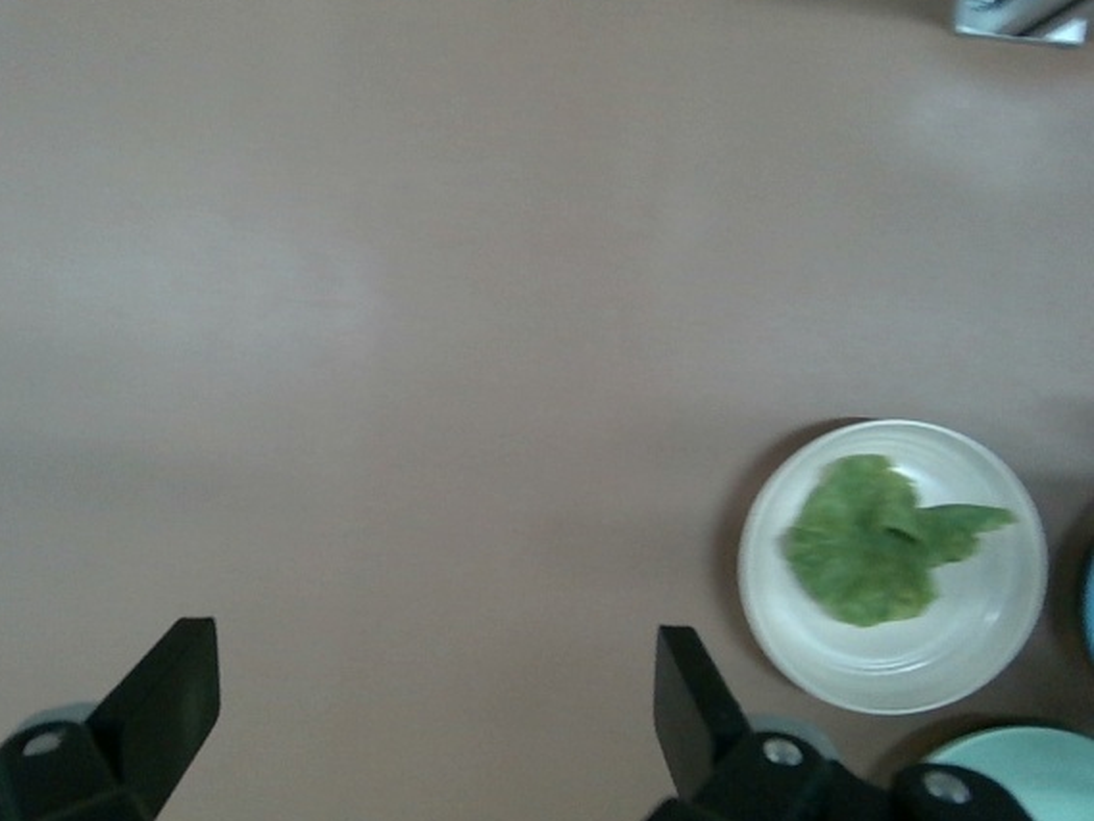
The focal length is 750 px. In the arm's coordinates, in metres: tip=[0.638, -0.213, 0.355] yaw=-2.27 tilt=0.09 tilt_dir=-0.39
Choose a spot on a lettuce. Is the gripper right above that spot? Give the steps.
Lettuce: at (868, 535)
Going straight down, the gripper lands at: (486, 467)
Offset right in the picture ≈ 0.258 m
Offset up in the picture ≈ -0.049 m
Picture right, in the arm's axes = (cos(yaw), sin(yaw)) = (cos(-2.27), sin(-2.27)) = (-0.644, -0.765)
Picture up, in the arm's axes = (-sin(yaw), cos(yaw)) = (0.765, -0.644)
Move = offset right × picture right + offset up × picture up = 0.258 × (-0.644, -0.765) + (-0.049) × (0.765, -0.644) = (-0.204, -0.166) m
Target = tip + move = (0.638, -0.213) + (-0.204, -0.166) = (0.434, -0.379) m
Length of the move = √((-0.204)² + (-0.166)²) = 0.263 m
Lined up (within 0.02 m)? 0.263 ≥ 0.02, so no
